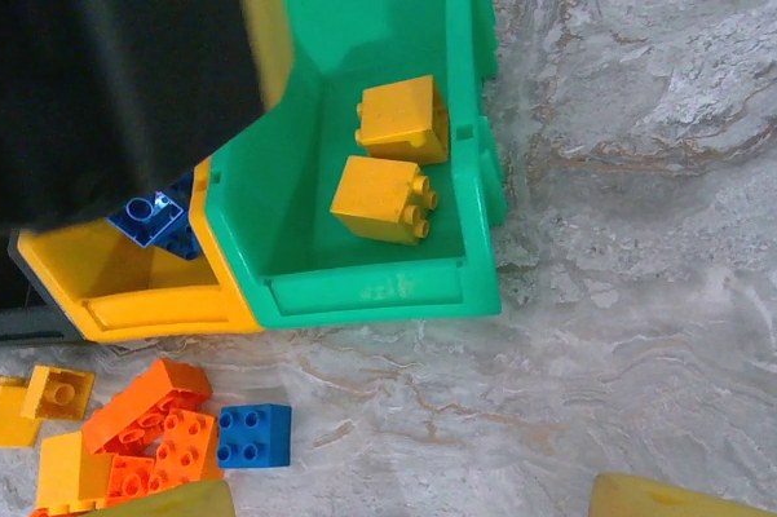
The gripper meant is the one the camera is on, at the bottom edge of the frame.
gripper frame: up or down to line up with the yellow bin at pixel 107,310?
down
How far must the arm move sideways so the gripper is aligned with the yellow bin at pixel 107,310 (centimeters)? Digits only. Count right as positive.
-16.7
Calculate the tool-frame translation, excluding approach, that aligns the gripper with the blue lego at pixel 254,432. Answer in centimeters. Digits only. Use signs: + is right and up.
(-7.8, -9.3)
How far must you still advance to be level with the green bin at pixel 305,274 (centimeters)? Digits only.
15.0
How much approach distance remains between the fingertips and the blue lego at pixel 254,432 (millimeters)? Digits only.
136
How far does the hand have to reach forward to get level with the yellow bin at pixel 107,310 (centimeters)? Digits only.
18.4
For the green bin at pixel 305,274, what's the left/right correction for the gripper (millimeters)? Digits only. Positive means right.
-47
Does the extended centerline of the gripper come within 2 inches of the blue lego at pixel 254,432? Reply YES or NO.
NO
